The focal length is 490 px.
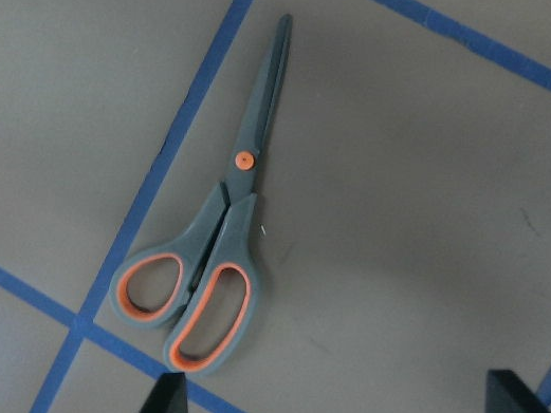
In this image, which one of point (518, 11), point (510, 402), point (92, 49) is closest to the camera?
point (510, 402)

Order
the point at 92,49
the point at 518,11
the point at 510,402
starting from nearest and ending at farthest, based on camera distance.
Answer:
the point at 510,402
the point at 518,11
the point at 92,49

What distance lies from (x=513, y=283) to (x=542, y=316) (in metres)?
0.022

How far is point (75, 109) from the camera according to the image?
284 mm

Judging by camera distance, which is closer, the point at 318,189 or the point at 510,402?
the point at 510,402

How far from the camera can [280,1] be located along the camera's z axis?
0.264 metres

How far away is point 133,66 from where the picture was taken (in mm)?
278

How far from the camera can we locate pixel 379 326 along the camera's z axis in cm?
26.3

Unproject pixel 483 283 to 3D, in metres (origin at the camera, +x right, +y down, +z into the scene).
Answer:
(0.110, 0.041, 0.253)

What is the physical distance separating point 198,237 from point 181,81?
0.087 m

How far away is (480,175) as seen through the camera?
25.1 cm

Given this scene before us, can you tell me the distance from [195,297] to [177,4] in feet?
0.531

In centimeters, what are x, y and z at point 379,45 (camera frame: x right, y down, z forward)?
(5.5, -8.5, 25.7)

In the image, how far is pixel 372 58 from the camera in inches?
10.14

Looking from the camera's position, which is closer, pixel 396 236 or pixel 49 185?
pixel 396 236

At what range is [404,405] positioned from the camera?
0.263m

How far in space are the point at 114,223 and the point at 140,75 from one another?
8.5cm

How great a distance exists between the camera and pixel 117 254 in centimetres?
28.4

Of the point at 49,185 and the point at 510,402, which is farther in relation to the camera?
the point at 49,185

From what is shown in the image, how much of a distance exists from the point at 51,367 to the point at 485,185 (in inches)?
10.49

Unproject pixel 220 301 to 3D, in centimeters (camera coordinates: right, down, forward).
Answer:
(-3.1, 5.3, 27.6)

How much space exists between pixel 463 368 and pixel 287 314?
0.099 metres

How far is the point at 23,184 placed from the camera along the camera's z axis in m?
0.291
